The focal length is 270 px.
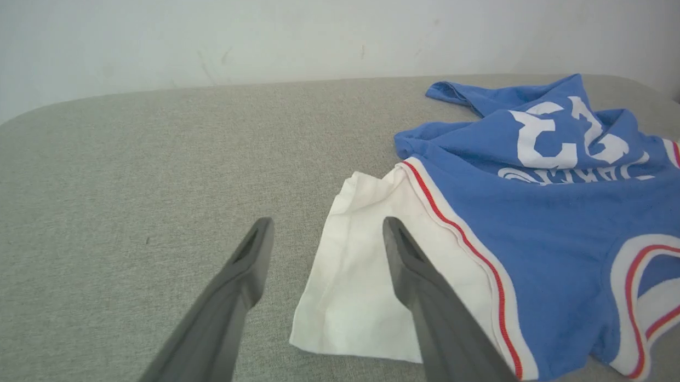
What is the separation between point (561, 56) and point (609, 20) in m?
0.102

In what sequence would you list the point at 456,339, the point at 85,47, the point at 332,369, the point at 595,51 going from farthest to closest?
the point at 595,51, the point at 85,47, the point at 332,369, the point at 456,339

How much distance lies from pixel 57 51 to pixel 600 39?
985mm

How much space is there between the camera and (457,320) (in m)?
0.063

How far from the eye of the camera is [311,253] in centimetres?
18.9

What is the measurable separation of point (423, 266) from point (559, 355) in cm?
14.4

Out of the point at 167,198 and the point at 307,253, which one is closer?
the point at 307,253

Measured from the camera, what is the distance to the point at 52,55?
37.7 cm

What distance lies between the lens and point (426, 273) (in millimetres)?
78

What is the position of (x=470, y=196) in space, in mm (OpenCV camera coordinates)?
(104, 5, 213)

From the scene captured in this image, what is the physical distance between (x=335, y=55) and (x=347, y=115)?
221mm

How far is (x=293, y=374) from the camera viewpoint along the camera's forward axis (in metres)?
0.145

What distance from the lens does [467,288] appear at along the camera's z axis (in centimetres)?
17.1

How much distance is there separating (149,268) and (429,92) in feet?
1.158

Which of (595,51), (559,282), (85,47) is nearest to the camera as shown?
(559,282)

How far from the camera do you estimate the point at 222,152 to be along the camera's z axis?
25.3cm

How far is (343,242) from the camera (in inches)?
7.50

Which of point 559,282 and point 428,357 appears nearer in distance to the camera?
point 428,357

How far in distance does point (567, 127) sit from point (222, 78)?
1.584 ft

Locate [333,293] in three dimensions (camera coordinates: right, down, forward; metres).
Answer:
(-0.004, 0.067, 0.171)

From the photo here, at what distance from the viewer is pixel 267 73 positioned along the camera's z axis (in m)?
0.472

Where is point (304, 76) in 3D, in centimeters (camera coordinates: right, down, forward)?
(-6.3, -20.5, 48.9)

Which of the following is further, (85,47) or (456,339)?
(85,47)
